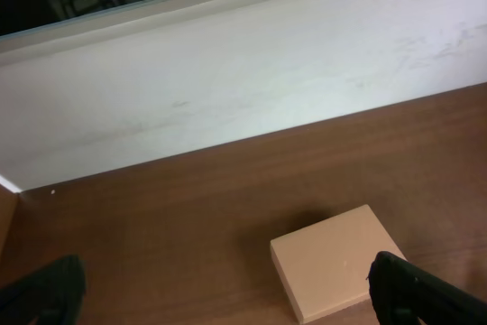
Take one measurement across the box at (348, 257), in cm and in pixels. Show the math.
True size ≈ 20.2 cm
Opposite edges: (283, 284), (392, 240)
Size in pixels = √((392 - 283)² + (284 - 240)²) = 118 px
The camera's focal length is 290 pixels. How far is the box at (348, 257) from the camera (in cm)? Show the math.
Depth = focal length × true size / size in pixels = 290 × 20.2 / 118 = 49.6 cm
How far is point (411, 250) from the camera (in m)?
0.585
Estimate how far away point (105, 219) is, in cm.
73.1
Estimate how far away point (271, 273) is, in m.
0.599
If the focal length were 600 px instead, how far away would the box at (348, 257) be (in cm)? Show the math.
Depth = focal length × true size / size in pixels = 600 × 20.2 / 118 = 102.7 cm
